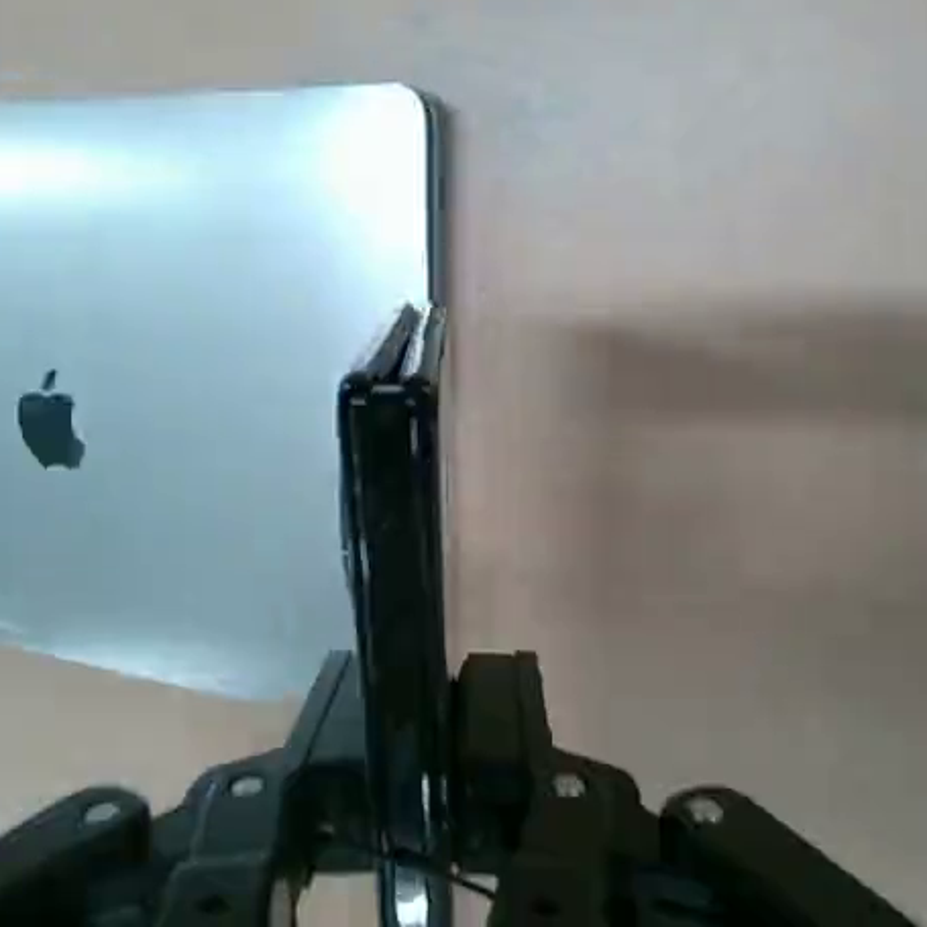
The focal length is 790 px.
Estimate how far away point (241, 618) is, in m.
0.28
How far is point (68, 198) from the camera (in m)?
0.26
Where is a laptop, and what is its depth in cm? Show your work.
Location: (104, 306)
Edge pixels: (132, 98), (132, 673)
Size in the image = 673 - 98 = 575 px
True size ≈ 21.1 cm
Distance from the camera = focal length · true size / size in the image = 790 · 21.1 / 575 = 29.0 cm
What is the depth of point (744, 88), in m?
0.20
